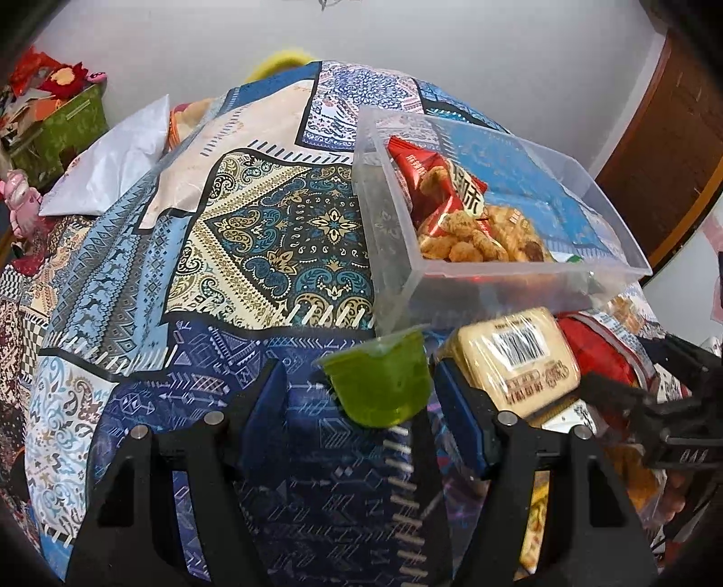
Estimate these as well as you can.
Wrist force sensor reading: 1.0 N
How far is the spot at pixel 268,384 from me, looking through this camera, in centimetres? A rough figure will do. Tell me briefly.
In this image, the depth of the spot at pixel 268,384 is roughly 9 centimetres.
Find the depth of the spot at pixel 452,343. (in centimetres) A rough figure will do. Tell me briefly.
From the viewpoint of this photo, the spot at pixel 452,343 is 13 centimetres away.
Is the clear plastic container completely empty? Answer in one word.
No
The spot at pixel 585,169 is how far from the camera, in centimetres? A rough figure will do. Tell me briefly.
Seen from the camera, the spot at pixel 585,169 lies at a depth of 142 centimetres.
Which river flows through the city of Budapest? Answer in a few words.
The Danube
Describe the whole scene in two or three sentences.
A black gripper with two spread jaws reaches over a bed covered in a patterned, patchwork-style fabric. A green cup-shaped item and several packaged snacks lie on the bed, next to a clear plastic container holding more snack packets. A pale wall and a brown wooden door are in the background.
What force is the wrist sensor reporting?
The wrist sensor is reporting a force of 1.0 N.
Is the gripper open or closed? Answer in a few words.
It is open.
